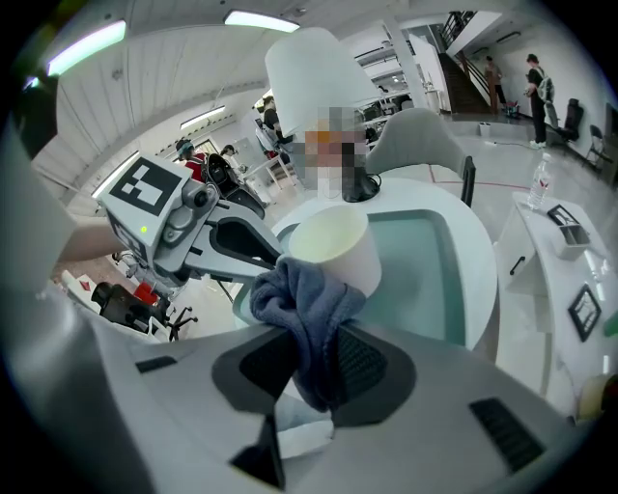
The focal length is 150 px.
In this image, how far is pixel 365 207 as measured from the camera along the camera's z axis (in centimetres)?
30.4

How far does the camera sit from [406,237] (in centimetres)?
20.4

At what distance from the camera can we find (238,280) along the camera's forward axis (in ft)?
0.459

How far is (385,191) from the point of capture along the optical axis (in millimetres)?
313

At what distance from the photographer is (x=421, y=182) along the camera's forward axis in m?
0.277

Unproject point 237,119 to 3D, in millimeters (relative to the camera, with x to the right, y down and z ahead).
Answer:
(-2544, -4221, 3638)

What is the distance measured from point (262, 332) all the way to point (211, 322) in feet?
6.692

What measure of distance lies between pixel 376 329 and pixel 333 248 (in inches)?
2.74

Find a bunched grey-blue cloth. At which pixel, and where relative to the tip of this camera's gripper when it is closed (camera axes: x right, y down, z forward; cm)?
[301, 294], offset (-0.1, -1.9, -1.1)

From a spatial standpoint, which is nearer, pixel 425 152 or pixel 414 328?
pixel 414 328

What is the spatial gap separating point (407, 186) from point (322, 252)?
302mm

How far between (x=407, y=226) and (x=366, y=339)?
0.213 m

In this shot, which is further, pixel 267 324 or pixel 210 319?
pixel 210 319

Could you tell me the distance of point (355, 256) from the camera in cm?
12.3

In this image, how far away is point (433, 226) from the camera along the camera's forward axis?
0.625 ft

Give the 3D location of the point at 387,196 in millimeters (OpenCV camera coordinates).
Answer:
(166, -109, 297)

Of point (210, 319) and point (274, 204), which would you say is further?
point (274, 204)

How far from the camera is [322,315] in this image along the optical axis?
8.8 centimetres
